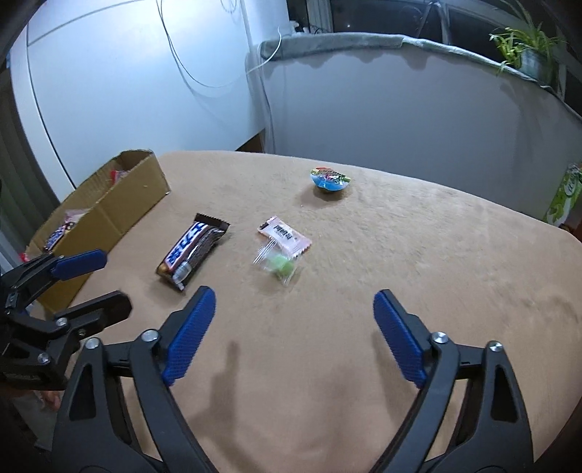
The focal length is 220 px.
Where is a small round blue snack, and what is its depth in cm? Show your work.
Pixel: (330, 180)
Edges: (310, 172), (345, 187)
Size in pixels = √((345 - 310)² + (187 - 172)²) = 38 px
Real size ≈ 4.0 cm
Depth = focal length × real size / size in pixels = 220 × 4.0 / 38 = 23.2 cm
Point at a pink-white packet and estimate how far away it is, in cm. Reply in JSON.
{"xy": [286, 233], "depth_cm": 19.6}
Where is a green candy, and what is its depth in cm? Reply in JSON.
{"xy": [278, 267], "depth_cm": 17.1}
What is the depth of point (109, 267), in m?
0.196
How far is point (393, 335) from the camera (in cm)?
8.5
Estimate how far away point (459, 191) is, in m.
0.211
